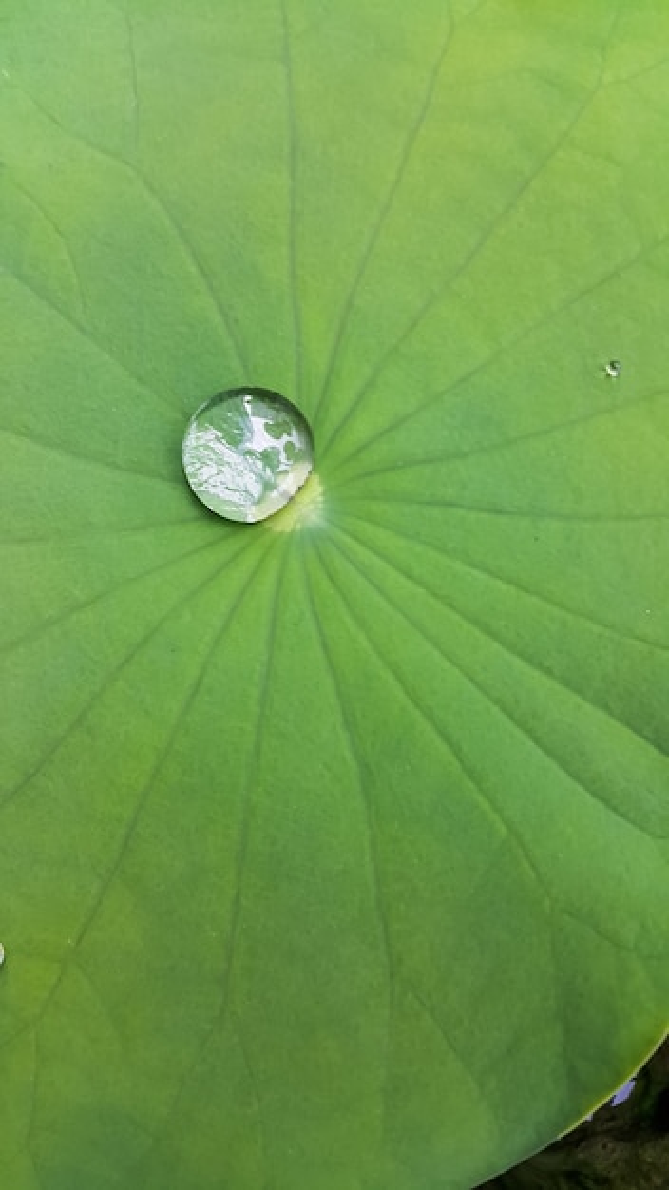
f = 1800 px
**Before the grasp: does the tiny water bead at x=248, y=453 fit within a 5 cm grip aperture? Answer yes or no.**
Yes.

